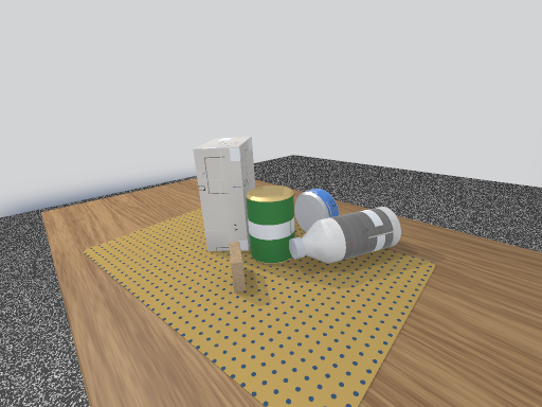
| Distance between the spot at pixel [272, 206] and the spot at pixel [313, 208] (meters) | 0.121 |
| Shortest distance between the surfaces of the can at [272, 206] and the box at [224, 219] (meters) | 0.008 |
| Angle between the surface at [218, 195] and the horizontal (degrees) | 90 |
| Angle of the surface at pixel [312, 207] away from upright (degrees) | 0 |
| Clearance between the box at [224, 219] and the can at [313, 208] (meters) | 0.081 |
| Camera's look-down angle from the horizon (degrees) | 19 |
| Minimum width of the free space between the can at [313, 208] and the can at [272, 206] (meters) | 0.055 |
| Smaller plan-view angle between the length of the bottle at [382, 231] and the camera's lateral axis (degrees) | 21 |
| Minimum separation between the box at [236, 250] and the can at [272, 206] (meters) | 0.025 |
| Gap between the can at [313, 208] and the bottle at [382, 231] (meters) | 0.015 |
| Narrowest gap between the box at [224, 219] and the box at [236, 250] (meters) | 0.052 |
